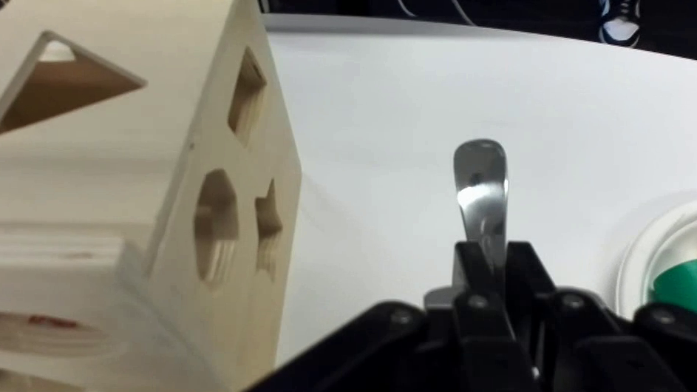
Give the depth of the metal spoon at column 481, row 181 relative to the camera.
186 mm

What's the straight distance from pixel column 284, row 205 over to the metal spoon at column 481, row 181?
113 mm

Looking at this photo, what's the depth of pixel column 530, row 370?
92 mm

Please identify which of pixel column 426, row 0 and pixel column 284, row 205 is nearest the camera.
pixel column 284, row 205

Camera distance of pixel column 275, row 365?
249 mm

